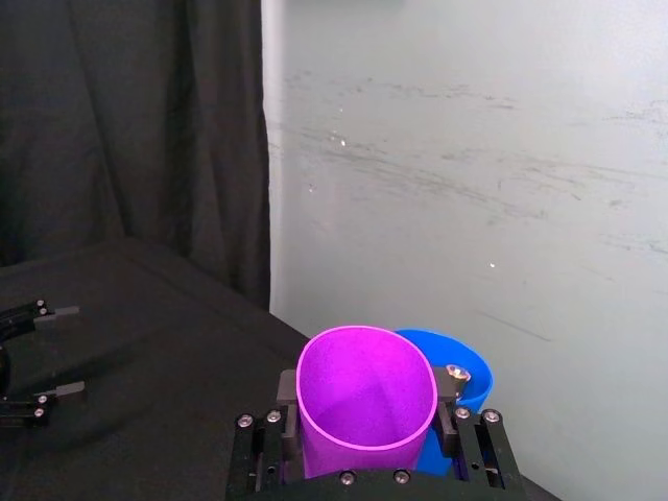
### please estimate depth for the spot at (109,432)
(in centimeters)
39.1 centimetres.

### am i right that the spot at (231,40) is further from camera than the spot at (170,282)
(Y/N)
Y.

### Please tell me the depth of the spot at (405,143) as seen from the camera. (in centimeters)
68.8 centimetres.

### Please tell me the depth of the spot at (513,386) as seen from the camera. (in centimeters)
68.7 centimetres.

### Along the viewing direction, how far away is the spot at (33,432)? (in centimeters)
38.8 centimetres.

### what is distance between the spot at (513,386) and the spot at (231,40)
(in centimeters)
79.7 centimetres.

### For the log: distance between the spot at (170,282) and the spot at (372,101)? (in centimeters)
45.1 centimetres.

